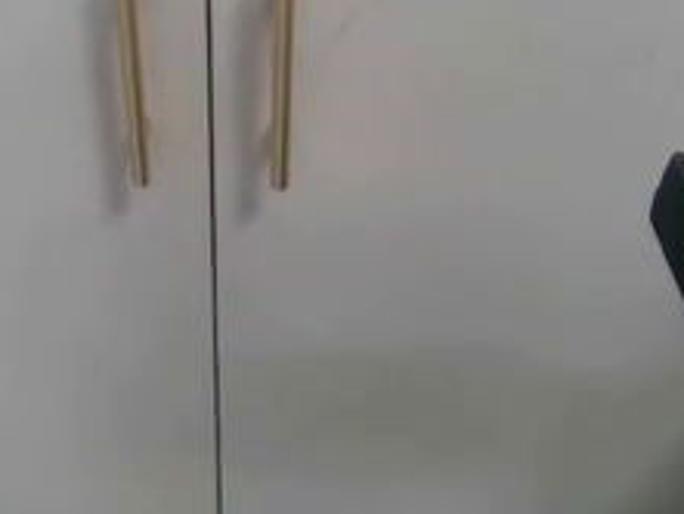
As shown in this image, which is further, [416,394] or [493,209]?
[416,394]

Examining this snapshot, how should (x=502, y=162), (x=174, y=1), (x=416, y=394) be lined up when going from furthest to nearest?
(x=416, y=394), (x=502, y=162), (x=174, y=1)

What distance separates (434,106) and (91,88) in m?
0.20

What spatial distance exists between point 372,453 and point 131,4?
0.44 meters

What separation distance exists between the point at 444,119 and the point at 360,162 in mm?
55

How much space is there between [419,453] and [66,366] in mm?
282

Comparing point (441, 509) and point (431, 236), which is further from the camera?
point (441, 509)

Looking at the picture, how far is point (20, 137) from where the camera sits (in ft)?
1.87

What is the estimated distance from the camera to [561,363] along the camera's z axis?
2.414 feet

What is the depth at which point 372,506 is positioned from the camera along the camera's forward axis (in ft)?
2.77

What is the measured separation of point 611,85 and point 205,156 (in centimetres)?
23.2

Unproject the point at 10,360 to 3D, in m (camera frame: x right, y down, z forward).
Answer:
(-0.241, 0.075, 0.701)

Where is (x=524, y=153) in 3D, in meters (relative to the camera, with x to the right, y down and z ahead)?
(0.104, -0.061, 0.605)

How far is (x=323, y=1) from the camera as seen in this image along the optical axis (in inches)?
20.71

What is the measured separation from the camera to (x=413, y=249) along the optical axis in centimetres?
65.1

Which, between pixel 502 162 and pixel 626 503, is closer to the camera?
pixel 502 162

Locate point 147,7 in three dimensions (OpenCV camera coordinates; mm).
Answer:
(-105, -132, 520)

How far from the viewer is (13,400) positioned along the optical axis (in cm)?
72.9

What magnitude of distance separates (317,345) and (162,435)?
15.5cm

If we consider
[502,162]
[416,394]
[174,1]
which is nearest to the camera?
[174,1]

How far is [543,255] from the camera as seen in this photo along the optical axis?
0.66 m

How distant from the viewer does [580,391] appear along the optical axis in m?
0.76

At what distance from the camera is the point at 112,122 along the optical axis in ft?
1.87
